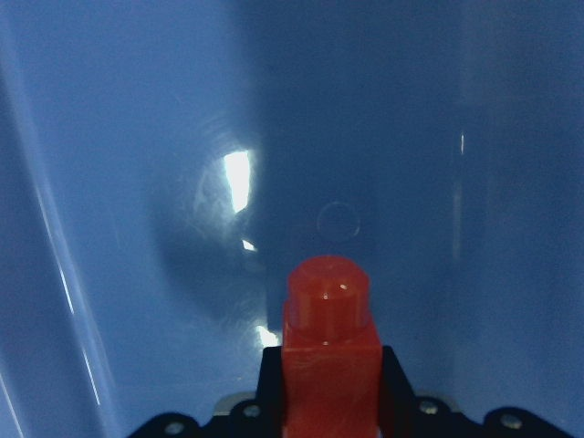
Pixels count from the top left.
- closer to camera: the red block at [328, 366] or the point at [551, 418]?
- The red block at [328, 366]
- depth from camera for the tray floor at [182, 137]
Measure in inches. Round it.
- Roughly 6 in
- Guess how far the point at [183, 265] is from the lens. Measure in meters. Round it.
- Roughly 0.16 m
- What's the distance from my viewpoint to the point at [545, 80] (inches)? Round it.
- Roughly 6 in
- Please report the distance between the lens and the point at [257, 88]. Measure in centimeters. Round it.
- Roughly 15 cm
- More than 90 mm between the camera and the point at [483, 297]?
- Yep
